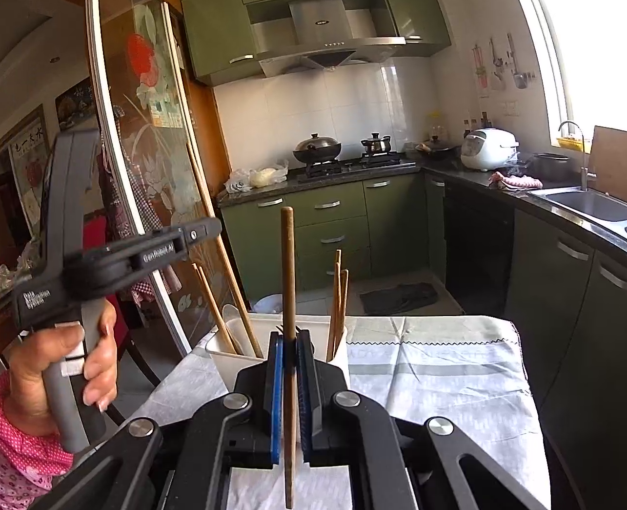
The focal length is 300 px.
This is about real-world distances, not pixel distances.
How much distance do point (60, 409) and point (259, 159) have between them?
225.7cm

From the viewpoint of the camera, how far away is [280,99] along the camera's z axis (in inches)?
80.97

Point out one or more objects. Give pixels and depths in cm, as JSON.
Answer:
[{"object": "basket", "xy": [220, 356], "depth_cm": 29.0}]

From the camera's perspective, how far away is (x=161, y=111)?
3.873 feet

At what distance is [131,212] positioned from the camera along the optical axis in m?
0.854

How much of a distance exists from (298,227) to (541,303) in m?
1.416

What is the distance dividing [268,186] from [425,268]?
1219 millimetres

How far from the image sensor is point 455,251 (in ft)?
5.025

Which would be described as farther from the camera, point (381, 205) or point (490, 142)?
point (381, 205)

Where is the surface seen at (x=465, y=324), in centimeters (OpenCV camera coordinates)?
(28.1, 12.2, 49.1)

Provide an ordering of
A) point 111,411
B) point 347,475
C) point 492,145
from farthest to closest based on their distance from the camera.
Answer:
point 492,145, point 111,411, point 347,475

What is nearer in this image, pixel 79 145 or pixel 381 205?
pixel 79 145

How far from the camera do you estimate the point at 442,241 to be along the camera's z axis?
168.8 centimetres

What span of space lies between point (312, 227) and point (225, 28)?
1475mm

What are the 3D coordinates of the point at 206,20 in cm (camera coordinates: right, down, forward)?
(-65.7, -158.0, 145.2)

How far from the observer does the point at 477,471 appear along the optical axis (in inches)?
1.89

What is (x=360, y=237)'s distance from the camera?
75.03 inches

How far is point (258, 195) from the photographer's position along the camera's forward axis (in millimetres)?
1772
